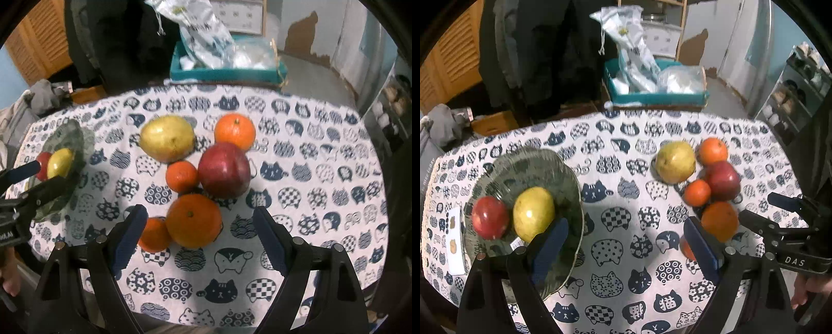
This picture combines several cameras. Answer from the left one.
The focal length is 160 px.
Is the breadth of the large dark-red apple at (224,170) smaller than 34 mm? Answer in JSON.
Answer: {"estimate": false}
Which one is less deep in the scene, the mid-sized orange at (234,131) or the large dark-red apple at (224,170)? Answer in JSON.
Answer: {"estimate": "large dark-red apple"}
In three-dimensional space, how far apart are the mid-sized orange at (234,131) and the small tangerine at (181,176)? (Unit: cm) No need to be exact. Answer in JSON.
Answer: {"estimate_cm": 9}
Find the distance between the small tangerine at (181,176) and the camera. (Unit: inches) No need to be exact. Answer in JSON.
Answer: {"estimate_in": 8}
